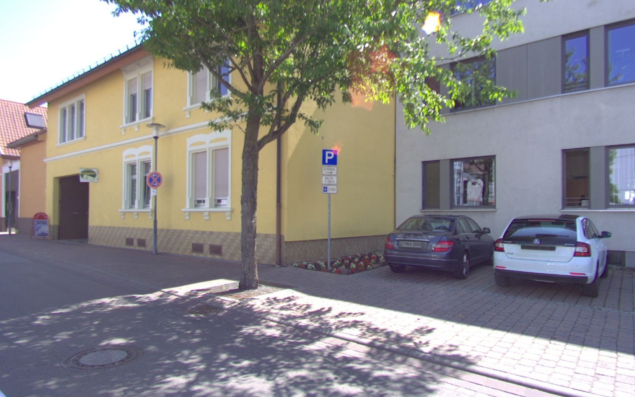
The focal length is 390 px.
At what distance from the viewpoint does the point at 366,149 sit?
13.3 m

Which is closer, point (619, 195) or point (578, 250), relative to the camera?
point (578, 250)

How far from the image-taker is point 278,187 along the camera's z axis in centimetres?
1021

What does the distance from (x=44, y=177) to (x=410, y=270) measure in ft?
68.2

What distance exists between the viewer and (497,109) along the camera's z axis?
41.5ft

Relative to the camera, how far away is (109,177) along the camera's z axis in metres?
16.3

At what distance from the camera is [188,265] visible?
33.3 ft

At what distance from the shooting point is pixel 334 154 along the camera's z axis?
33.3ft

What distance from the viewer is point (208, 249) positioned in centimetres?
1206

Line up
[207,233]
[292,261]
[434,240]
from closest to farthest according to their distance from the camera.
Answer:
[434,240]
[292,261]
[207,233]

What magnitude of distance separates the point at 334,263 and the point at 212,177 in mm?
4780

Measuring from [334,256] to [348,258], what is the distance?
45 centimetres

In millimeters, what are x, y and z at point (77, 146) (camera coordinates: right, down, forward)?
(-11611, -2456, 18316)

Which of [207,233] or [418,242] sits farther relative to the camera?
[207,233]

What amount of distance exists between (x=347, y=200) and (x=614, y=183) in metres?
7.33

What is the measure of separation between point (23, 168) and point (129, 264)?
18.0 m

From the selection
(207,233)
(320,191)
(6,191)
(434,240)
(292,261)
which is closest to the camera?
(434,240)

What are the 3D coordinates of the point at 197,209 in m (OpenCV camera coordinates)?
(-3.89, 0.35, 12.39)

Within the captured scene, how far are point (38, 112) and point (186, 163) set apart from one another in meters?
27.4

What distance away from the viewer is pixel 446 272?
926 centimetres

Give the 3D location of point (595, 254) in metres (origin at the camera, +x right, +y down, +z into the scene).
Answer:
(4.75, 0.94, 6.80)

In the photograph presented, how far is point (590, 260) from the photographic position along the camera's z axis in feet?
22.1

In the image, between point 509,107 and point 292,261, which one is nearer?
point 292,261
